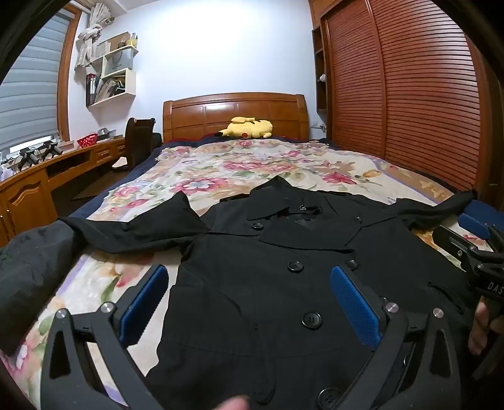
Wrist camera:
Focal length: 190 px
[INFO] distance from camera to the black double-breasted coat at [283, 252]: 31 cm
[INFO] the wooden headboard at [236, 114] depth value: 171 cm
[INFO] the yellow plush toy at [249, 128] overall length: 41 cm
